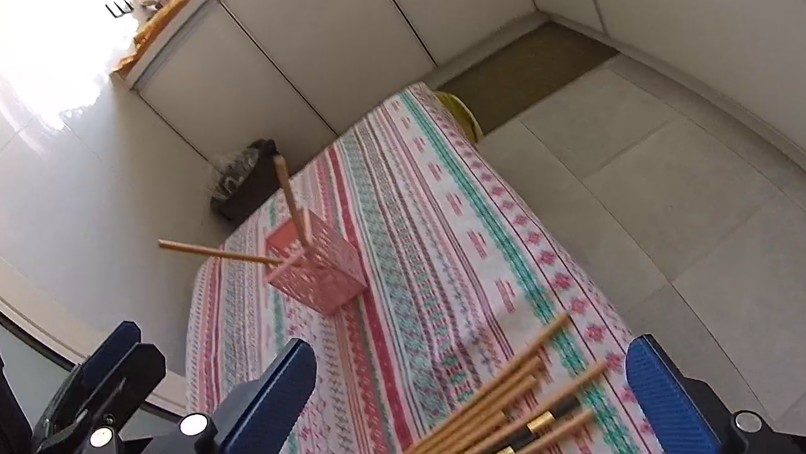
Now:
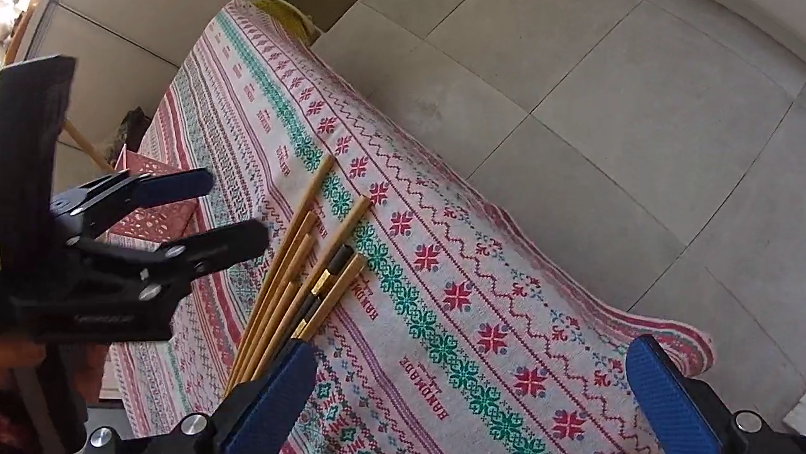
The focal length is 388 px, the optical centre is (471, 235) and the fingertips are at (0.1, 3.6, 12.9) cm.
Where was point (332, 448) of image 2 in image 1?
out of view
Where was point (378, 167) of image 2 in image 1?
[615, 339]
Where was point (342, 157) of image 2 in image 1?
[577, 317]
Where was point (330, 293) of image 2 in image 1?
[551, 434]
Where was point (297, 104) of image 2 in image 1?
[524, 245]
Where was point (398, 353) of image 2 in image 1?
out of view
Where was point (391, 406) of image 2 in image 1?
out of view
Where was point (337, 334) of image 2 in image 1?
out of view
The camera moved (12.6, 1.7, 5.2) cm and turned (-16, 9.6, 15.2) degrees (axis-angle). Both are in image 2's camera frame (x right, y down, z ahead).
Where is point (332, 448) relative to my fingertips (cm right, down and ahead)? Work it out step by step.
Same point in image 1: out of view, so can't triangulate
Depth ≈ 21.2 cm
Right of the camera ≈ -9.0 cm
Down from the camera ≈ 13.8 cm
Offset = (right, down, depth) - fingertips = (-9.0, 13.8, 21.2) - (0.1, 3.6, 12.9) = (-9.1, 10.2, 8.3) cm
Would the fingertips close on that exact spot? no
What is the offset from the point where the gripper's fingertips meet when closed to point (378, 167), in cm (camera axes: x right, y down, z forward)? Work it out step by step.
Same point in image 1: (615, 339)
Lens distortion: too large to triangulate
Depth ≈ 23.9 cm
Right of the camera ≈ -5.9 cm
Down from the camera ≈ -4.3 cm
Offset = (right, down, depth) - fingertips = (-5.9, -4.3, 23.9) - (0.1, 3.6, 12.9) = (-6.0, -7.9, 11.0) cm
Would the fingertips close on that exact spot? no
